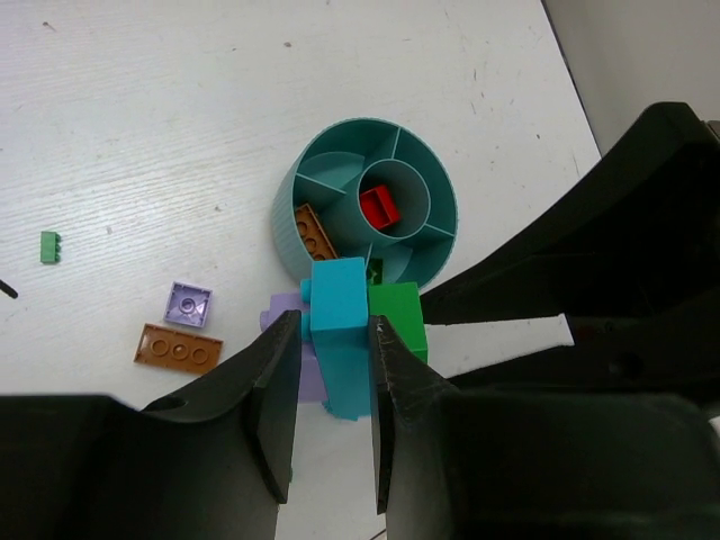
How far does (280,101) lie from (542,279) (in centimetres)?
34.6

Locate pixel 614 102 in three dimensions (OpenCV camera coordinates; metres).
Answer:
(0.385, -0.250, 0.639)

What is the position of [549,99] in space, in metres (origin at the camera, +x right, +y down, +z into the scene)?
(0.264, -0.233, 0.584)

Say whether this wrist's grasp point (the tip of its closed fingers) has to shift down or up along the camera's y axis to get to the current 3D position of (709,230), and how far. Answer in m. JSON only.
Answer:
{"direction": "up", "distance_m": 0.030}

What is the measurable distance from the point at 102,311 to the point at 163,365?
0.065 meters

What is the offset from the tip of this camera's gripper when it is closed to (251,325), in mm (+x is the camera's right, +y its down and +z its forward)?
(-85, 30, 249)

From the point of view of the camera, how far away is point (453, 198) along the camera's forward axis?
1.262 feet

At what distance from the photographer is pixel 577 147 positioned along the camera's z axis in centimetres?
59.3

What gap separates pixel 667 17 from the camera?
551 millimetres

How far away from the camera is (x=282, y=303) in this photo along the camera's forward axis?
17.4 cm

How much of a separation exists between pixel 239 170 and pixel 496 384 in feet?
1.088

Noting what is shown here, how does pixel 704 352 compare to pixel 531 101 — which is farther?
pixel 531 101

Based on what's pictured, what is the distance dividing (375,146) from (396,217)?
3.18 inches

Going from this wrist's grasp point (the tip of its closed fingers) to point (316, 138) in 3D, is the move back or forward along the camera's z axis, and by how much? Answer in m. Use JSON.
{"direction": "forward", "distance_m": 0.190}

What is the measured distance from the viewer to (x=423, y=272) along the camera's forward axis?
0.392 metres

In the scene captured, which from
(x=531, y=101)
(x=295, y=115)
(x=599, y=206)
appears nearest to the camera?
(x=599, y=206)

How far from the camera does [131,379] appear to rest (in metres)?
0.356

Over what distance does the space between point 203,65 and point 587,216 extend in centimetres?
38.4

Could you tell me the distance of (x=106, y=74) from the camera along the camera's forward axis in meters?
0.376

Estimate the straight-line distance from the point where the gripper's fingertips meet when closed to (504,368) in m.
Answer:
0.059

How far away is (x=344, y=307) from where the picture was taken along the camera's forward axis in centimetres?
14.7

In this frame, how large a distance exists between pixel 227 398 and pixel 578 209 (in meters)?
0.130

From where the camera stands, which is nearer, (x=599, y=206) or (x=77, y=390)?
(x=599, y=206)

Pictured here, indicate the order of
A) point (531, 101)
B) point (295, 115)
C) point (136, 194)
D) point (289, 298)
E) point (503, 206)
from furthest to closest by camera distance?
point (531, 101), point (503, 206), point (295, 115), point (136, 194), point (289, 298)

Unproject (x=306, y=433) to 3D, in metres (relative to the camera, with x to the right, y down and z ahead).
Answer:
(-0.042, 0.147, 0.406)

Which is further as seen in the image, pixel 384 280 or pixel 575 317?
pixel 384 280

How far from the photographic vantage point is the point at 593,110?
26.38 inches
